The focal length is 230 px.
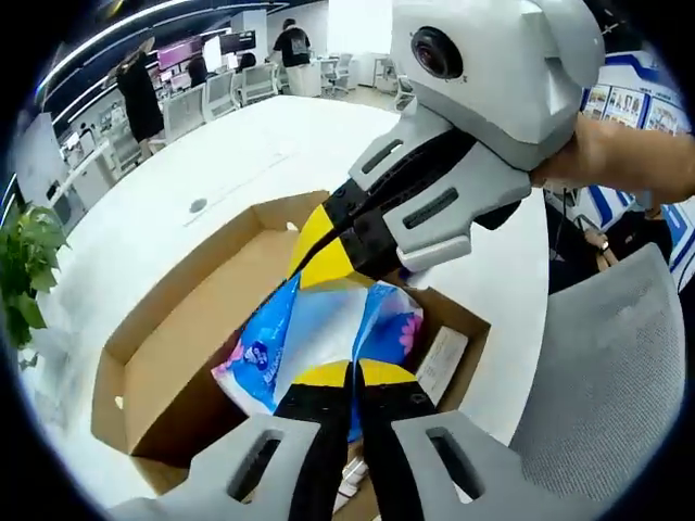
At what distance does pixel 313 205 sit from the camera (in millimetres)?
208

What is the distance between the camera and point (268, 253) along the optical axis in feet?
0.801

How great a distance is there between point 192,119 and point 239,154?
1.646 meters

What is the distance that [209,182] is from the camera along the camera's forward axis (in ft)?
1.306

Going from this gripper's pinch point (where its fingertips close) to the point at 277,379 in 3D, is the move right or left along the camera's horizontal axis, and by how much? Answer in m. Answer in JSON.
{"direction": "left", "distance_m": 0.039}

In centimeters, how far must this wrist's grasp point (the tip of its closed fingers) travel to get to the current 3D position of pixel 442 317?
8.9

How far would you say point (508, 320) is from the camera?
0.802 feet

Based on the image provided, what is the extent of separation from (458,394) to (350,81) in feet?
17.240

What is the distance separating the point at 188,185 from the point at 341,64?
4.655 metres

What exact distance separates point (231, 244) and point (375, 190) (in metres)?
0.234

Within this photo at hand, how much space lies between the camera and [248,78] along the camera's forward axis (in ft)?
6.632

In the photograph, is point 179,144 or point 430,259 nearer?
point 430,259

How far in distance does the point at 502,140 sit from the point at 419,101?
0.184ft

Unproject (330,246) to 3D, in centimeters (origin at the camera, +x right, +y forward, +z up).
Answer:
(-1.2, 11.0, 0.5)

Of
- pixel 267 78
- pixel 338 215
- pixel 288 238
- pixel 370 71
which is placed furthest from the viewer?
pixel 370 71

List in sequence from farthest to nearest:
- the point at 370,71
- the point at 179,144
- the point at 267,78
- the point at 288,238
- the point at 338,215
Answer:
the point at 370,71 > the point at 267,78 > the point at 179,144 > the point at 288,238 > the point at 338,215

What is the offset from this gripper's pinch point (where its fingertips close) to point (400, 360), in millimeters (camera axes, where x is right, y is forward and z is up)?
(30, 6, -13)

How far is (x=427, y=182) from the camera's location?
4.07 inches

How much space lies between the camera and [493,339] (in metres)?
0.230

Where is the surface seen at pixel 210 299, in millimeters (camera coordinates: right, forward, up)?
(-165, 219, -46)

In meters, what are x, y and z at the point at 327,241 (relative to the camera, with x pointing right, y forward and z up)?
(-0.015, 0.119, 0.009)

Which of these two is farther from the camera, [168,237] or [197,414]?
[168,237]

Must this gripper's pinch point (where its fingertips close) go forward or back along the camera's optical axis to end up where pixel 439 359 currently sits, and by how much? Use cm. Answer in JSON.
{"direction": "forward", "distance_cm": 3.4}

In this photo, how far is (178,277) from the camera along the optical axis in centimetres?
21.8

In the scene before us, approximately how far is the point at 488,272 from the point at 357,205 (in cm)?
26.4

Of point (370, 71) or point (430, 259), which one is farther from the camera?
point (370, 71)

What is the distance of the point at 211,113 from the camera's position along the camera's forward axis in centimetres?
164.7
